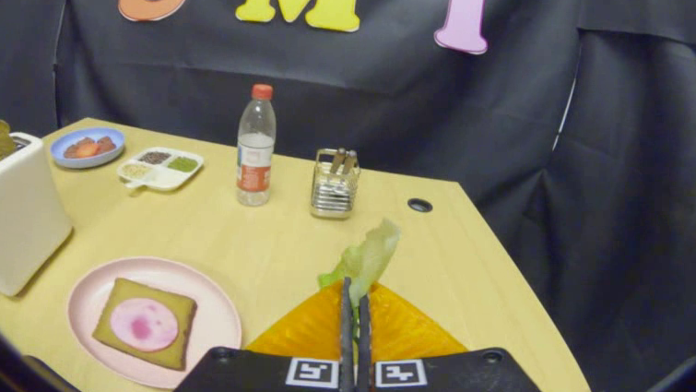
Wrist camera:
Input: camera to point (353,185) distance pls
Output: 21 in
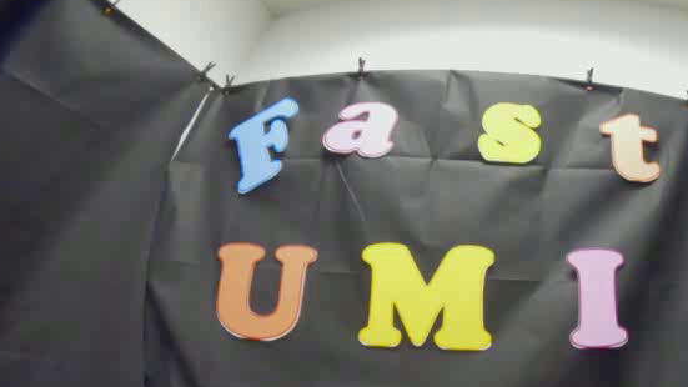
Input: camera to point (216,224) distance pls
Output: 50 in
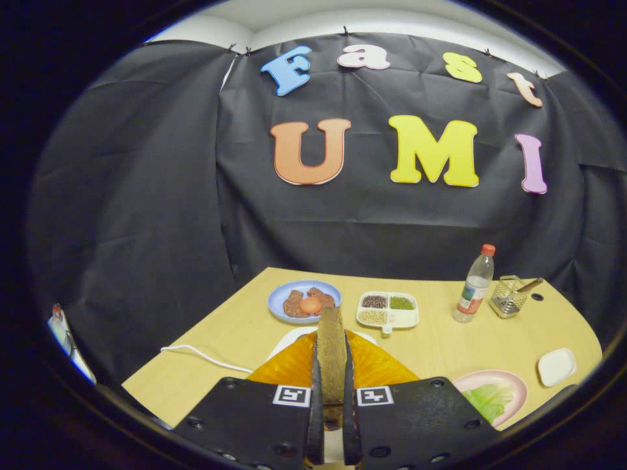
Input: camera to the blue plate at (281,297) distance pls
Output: 22 in
